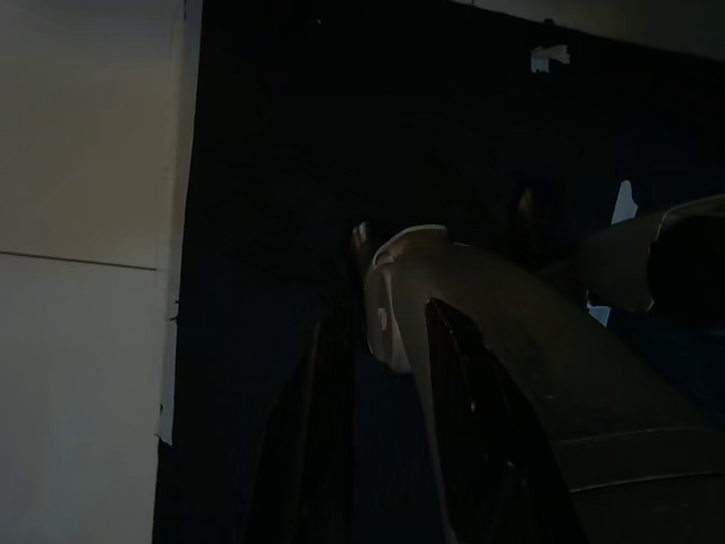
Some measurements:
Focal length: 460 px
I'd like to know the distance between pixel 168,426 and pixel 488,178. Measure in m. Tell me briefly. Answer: Pixel 168,426 and pixel 488,178 sit about 0.558 meters from each other.
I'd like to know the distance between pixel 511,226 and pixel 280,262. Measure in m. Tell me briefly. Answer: Pixel 511,226 and pixel 280,262 sit about 0.327 meters from each other.
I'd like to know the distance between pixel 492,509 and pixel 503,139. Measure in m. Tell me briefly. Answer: Pixel 492,509 and pixel 503,139 sit about 0.621 meters from each other.
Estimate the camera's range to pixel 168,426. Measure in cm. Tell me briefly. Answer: The depth of pixel 168,426 is 62.7 centimeters.
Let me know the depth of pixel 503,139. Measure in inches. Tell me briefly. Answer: Pixel 503,139 appears at a camera distance of 24.7 inches.
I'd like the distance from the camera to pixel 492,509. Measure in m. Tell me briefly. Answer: The distance from the camera to pixel 492,509 is 0.071 meters.
